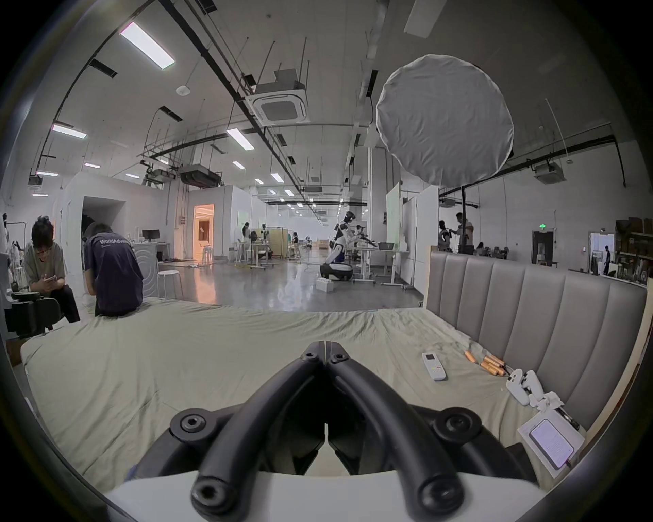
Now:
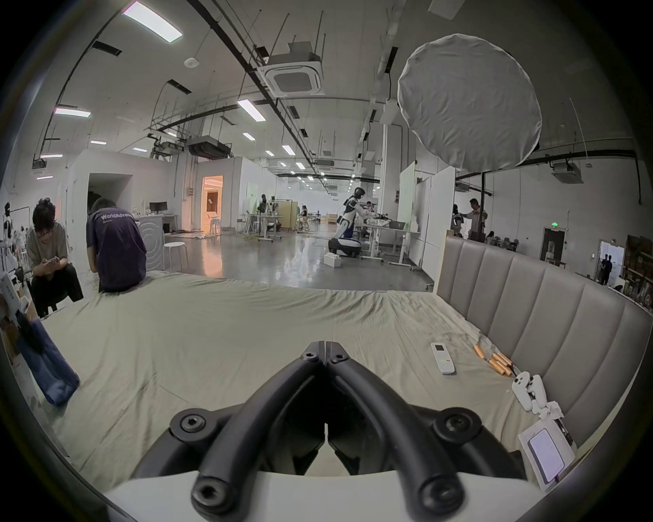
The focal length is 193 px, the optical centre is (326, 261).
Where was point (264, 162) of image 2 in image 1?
[254, 190]
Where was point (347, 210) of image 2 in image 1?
[338, 234]
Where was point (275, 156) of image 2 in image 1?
[264, 184]
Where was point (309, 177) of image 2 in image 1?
[298, 204]
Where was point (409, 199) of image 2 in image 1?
[396, 220]
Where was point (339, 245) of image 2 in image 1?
[331, 270]
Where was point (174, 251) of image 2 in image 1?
[169, 279]
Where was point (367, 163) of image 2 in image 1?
[354, 187]
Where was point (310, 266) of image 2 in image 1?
[303, 292]
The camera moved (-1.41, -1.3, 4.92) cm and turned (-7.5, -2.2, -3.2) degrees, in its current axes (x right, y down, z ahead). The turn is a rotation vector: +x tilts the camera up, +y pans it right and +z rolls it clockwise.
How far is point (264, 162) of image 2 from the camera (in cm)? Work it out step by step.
In image 1: (254, 190)
Lens distortion: too large to triangulate
Depth ≈ 689.8 cm
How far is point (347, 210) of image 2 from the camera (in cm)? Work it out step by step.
In image 1: (338, 234)
Lens distortion: small
Corrected for the turn = (338, 234) rotated by (7.5, 2.2, 3.2) degrees = (348, 208)
Disparity in y = 208 - 210 = -2 px, too small to triangulate
Depth ≈ 397.9 cm
